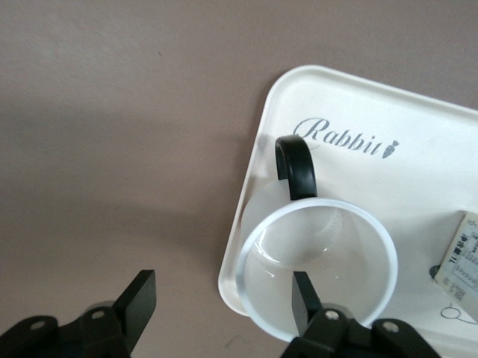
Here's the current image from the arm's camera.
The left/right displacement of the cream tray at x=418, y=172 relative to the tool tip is 16 cm to the right.
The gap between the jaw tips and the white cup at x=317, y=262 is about 12 cm.
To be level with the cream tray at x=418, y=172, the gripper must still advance 9 cm.
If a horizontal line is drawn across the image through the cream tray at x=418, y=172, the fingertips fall below it.
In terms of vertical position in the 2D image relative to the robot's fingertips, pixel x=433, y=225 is further up.
